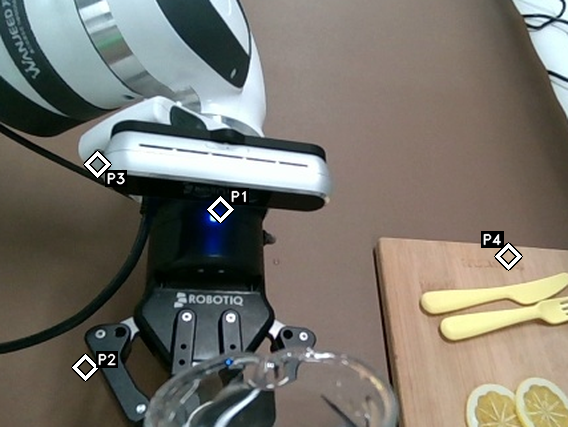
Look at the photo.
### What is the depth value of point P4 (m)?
About 0.511 m.

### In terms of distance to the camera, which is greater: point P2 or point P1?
Point P2 is more distant.

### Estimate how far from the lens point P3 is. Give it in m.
0.304 m or so.

